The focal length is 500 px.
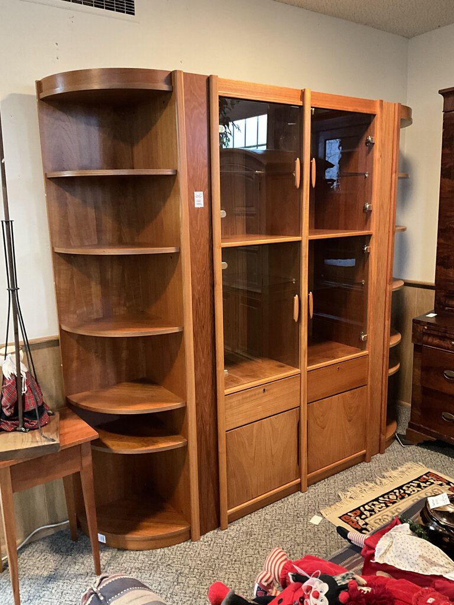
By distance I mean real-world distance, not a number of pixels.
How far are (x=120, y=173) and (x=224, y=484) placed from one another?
1484 millimetres

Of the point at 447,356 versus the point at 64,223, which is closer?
the point at 64,223

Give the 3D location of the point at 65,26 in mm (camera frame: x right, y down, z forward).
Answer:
(-693, -1185, 2137)

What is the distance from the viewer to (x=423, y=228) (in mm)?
3447

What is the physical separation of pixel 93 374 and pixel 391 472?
5.77 feet

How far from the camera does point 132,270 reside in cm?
243

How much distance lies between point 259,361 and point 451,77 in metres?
2.23

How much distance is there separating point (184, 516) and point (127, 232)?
54.3 inches

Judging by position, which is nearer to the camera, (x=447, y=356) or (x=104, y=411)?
(x=104, y=411)

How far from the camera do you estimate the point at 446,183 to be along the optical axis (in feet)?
9.70

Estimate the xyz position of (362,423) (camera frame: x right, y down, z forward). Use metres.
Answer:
(0.79, 0.71, 2.91)

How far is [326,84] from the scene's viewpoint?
3072mm

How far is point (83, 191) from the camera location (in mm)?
2264

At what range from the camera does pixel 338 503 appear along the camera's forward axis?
257cm

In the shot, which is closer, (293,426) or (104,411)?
(104,411)

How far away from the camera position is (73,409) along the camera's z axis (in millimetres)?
2350

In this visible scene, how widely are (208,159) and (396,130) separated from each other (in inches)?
47.6

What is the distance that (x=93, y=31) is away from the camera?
7.24ft

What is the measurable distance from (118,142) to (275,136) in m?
0.74

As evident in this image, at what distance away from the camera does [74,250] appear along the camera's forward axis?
2072 millimetres

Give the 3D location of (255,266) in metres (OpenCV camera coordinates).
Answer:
(0.14, -0.18, 2.48)
